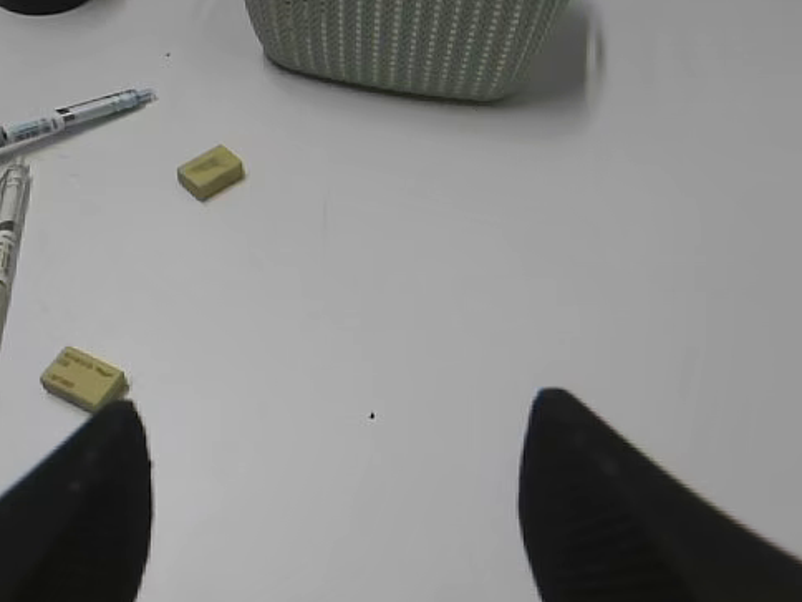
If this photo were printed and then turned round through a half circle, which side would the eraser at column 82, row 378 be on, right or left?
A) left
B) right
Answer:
B
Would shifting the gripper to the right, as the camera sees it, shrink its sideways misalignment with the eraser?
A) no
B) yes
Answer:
A
